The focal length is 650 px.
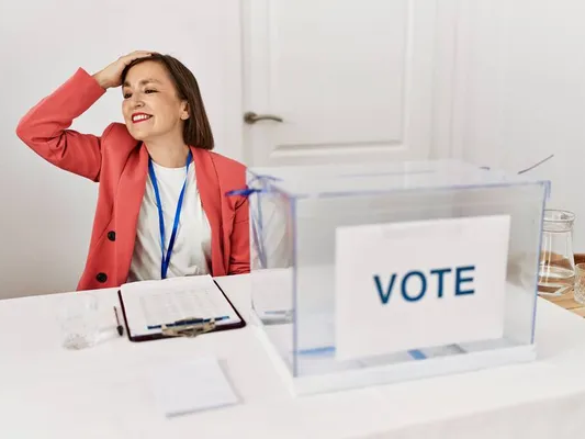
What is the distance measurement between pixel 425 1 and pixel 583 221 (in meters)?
1.18

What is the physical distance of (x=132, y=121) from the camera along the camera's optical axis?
5.12 ft

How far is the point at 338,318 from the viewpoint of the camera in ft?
2.73

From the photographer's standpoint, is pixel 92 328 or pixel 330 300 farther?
pixel 92 328

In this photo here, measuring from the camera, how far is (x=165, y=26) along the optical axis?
2.37m

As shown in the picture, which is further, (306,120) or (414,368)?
(306,120)

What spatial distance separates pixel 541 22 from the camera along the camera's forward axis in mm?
2814

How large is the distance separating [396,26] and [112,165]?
5.55ft

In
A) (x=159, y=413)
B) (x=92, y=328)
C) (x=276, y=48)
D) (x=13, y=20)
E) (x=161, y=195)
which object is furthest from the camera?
(x=276, y=48)

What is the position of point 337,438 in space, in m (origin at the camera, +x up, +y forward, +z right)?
(-0.25, 0.74, 0.05)

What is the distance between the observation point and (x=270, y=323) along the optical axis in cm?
98

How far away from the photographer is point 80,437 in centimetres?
74

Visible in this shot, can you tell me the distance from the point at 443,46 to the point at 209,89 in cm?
113

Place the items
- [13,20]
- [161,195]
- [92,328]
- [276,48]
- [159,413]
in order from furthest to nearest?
[276,48], [13,20], [161,195], [92,328], [159,413]

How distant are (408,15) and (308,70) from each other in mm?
539

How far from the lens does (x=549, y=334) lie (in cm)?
103

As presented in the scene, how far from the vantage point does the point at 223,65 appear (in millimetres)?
2485

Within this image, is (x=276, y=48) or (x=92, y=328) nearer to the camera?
(x=92, y=328)

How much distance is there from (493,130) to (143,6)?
1646 millimetres

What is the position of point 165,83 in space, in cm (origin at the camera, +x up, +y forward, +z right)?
(33, 158, -31)

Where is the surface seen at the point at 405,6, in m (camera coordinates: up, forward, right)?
(0.93, 2.83, 0.49)

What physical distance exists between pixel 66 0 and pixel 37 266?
95 centimetres

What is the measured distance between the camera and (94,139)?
1.63 m
